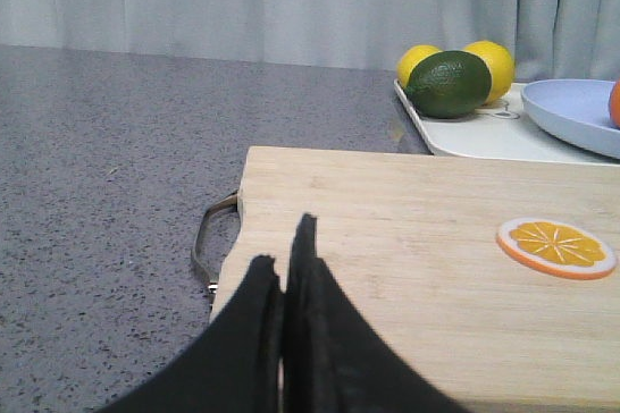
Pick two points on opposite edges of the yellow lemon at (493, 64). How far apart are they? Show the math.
True size ≈ 6.2 cm
Edges: (482, 40), (505, 92)
Size in the image = sqrt((505 - 482)^2 + (92 - 40)^2) = 57 px
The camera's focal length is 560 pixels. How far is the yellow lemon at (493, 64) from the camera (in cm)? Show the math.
Depth = focal length * true size / size in the image = 560 * 6.2 / 57 = 60.9 cm
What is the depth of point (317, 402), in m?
0.074
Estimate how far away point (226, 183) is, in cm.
38.6
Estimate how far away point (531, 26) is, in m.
0.739
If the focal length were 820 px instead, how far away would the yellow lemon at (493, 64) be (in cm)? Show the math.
Depth = focal length * true size / size in the image = 820 * 6.2 / 57 = 89.2 cm
